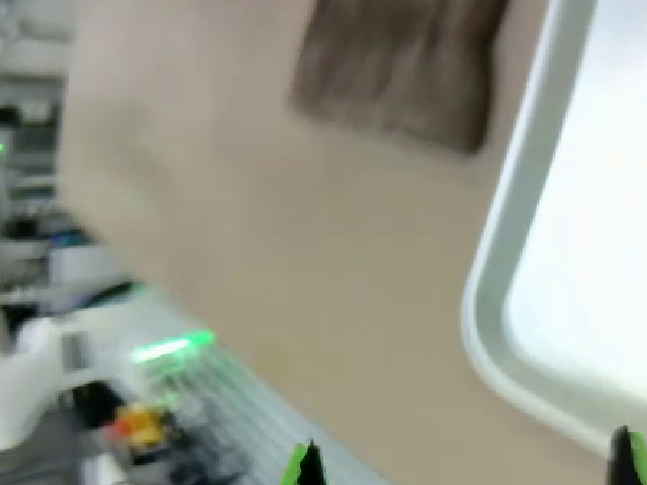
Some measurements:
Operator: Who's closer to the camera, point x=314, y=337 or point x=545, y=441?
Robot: Closer: point x=545, y=441
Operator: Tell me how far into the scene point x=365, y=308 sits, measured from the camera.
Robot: Depth: 0.370 metres.
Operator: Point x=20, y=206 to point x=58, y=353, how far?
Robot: It comes to 1.538 metres.
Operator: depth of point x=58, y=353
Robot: 0.655 metres.
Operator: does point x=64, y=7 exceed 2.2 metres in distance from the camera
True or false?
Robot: true
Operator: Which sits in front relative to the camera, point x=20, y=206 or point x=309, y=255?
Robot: Looks like point x=309, y=255.
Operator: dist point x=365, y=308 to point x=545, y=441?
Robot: About 0.155 metres apart.
